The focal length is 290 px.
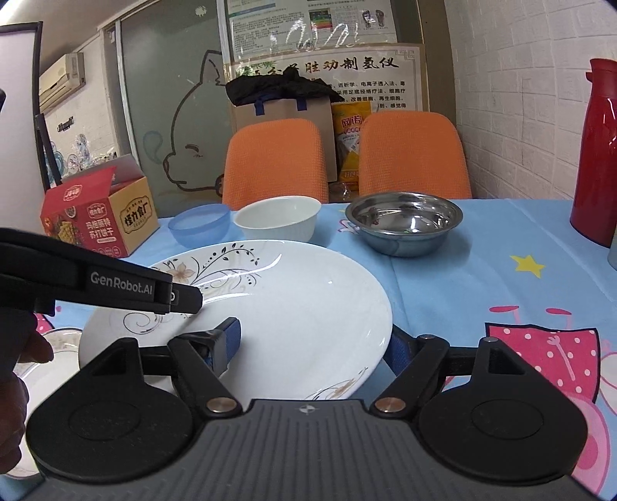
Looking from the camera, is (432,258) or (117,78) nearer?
(432,258)

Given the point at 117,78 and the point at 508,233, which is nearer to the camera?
the point at 508,233

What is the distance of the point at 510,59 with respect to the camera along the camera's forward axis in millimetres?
558

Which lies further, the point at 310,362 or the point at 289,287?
the point at 289,287

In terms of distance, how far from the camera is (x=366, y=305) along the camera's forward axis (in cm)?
14.8

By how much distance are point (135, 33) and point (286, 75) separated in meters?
1.089

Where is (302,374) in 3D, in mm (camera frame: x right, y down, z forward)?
(-4, 61, 135)

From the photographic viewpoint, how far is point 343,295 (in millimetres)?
165

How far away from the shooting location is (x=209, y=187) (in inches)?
61.98

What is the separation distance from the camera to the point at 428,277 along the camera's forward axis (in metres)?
0.286

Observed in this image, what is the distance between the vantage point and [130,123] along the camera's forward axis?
140.9cm

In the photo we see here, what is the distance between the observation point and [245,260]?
206mm

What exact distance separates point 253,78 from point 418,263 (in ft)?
3.879

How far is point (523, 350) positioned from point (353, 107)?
49.13 inches

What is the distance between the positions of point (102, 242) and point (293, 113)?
94.4 centimetres

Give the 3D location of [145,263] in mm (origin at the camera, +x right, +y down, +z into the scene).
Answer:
(-251, 17, 391)

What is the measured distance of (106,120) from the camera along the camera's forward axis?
1.415 metres

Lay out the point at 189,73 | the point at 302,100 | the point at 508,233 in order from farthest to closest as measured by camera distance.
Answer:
the point at 189,73 → the point at 302,100 → the point at 508,233

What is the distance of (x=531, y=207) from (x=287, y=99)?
1008mm

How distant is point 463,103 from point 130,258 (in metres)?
1.336

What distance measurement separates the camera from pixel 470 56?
821mm

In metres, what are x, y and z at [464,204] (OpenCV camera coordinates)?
(0.270, -0.083, 0.448)

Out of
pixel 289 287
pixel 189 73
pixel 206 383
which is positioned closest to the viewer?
pixel 206 383
